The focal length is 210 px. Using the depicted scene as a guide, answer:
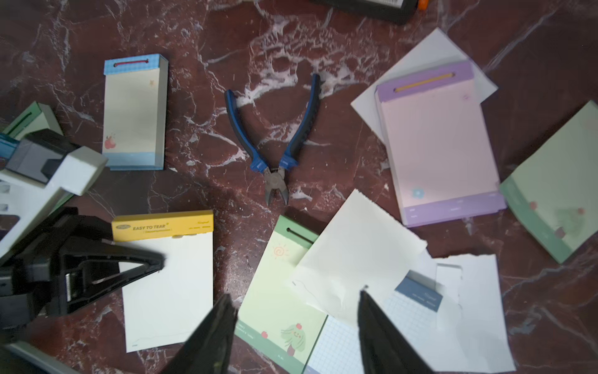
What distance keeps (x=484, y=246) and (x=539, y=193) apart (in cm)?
6.9

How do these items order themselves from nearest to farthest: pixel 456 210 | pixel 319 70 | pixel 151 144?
pixel 456 210
pixel 319 70
pixel 151 144

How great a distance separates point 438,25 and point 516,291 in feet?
0.903

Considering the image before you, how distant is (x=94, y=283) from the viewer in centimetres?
21.2

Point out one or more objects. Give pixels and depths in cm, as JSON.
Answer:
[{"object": "yellow header", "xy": [163, 226], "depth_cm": 22.0}, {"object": "loose cream page", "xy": [353, 255], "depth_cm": 22.1}, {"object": "blue header", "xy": [419, 298], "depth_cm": 21.2}]

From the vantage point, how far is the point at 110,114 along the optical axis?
0.303m

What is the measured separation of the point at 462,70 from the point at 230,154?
0.273 meters

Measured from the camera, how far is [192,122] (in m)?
0.292

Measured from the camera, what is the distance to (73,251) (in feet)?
0.582

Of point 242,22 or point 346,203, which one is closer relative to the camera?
point 346,203

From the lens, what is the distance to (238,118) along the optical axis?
267mm

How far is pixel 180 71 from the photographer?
0.301 meters

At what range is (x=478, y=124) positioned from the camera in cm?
21.0

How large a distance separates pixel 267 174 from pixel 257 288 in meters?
0.124

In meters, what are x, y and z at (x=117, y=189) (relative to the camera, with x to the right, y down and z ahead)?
(-0.262, 0.009, 0.311)

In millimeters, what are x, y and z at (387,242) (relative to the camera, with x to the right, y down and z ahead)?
(101, 59, 225)

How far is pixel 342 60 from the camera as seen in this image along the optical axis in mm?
256

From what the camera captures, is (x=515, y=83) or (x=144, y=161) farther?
(x=144, y=161)
